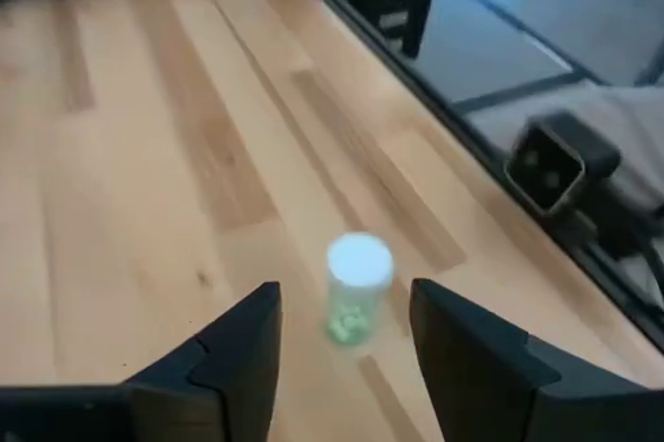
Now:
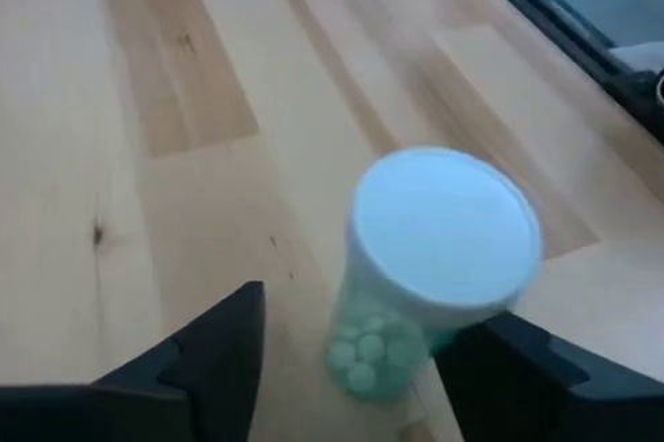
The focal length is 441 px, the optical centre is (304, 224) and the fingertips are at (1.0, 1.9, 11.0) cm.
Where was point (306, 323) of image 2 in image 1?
[312, 314]
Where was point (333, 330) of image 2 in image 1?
[327, 316]
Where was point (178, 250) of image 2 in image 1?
[243, 282]
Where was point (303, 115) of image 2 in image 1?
[303, 202]
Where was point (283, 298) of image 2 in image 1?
[298, 301]
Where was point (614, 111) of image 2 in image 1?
[492, 183]
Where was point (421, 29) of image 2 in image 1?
[373, 139]
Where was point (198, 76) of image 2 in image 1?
[240, 183]
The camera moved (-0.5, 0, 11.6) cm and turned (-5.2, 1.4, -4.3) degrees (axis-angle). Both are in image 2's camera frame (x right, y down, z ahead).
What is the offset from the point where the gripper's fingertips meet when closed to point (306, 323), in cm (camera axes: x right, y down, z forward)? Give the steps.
Same point in image 1: (312, 314)
Lens distortion: small
Without the rotation = (312, 314) rotated by (5.2, -1.4, 4.3) degrees = (296, 273)
Parallax in y = 273 − 323 = -50 px
Pixels from centre = 273 − 224 = 49 px
Depth = (focal length × move down − pixels from centre × move ahead) / parallax = (441 × 0 − 49 × 11.6) / (-50) = (0 − 568.4) / (-50) = -568.4 / (-50) = 11.4 cm
Right of the camera = (x − centre x) × depth / focal length = (306 − 304) × 11.4 / 441 = 0.1 cm
Down from the camera = (y − centre y) × depth / focal length = (323 − 224) × 11.4 / 441 = 2.6 cm
From the fingertips = (right, down, depth) − fingertips = (0.1, 2.6, 11.4) − (1.0, 1.9, 11.0) = (-0.9, 0.7, 0.4) cm
Between the fingers? yes
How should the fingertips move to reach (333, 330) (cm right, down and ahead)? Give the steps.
Same point in image 1: (327, 316)
Lens distortion: small
Without the rotation = (327, 316) rotated by (5.2, -1.4, 4.3) degrees = (311, 276)
Parallax in y = 276 − 330 = -54 px
Pixels from centre = 276 − 224 = 52 px
Depth = (focal length × move down − pixels from centre × move ahead) / parallax = (441 × 0 − 52 × 11.6) / (-54) = (0 − 603.2) / (-54) = -603.2 / (-54) = 11.2 cm
Right of the camera = (x − centre x) × depth / focal length = (333 − 304) × 11.2 / 441 = 0.7 cm
Down from the camera = (y − centre y) × depth / focal length = (330 − 224) × 11.2 / 441 = 2.7 cm
From the fingertips = (right, down, depth) − fingertips = (0.7, 2.7, 11.2) − (1.0, 1.9, 11.0) = (-0.3, 0.8, 0.2) cm
Between the fingers? yes
